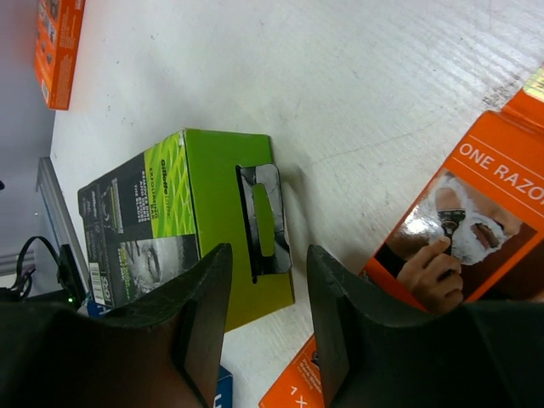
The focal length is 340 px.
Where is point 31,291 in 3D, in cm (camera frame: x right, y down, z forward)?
(-55.2, 20.6, 76.4)

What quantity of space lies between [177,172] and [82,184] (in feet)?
1.19

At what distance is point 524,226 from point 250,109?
149 mm

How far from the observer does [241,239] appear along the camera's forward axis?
0.524ft

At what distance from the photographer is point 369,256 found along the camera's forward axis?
15.0cm

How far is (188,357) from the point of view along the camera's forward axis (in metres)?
0.08

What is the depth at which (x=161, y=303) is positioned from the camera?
8.0cm

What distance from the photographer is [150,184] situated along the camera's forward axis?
17.8cm

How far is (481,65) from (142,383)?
134 mm

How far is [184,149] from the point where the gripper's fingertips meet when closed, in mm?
56

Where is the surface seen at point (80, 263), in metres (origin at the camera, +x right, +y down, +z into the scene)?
(-0.288, 0.092, 0.503)

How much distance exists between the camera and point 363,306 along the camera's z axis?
0.08m

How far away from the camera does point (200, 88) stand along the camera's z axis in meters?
0.23

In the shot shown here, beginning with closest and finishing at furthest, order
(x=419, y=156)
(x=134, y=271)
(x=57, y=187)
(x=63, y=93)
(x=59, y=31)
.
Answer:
(x=419, y=156)
(x=134, y=271)
(x=59, y=31)
(x=63, y=93)
(x=57, y=187)

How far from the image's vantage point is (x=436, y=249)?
10.4 cm

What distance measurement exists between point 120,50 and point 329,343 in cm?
34.2

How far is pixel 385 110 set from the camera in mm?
138

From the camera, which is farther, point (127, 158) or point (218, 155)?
point (127, 158)

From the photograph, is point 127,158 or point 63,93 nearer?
point 127,158

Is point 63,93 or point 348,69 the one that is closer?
point 348,69

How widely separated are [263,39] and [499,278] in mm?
160

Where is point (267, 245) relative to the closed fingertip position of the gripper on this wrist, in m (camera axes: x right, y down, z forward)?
(0.001, 0.002, 0.014)

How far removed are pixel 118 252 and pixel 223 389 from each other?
11.7cm

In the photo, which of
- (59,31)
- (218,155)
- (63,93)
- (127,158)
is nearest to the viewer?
(218,155)

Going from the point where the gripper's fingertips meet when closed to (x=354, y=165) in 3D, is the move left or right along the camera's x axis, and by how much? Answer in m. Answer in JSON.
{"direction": "right", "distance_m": 0.041}

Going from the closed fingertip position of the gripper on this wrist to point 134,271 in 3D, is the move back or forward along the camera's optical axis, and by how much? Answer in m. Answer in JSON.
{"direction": "forward", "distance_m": 0.053}

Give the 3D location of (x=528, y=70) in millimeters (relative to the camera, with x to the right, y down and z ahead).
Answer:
(81, -42, 104)
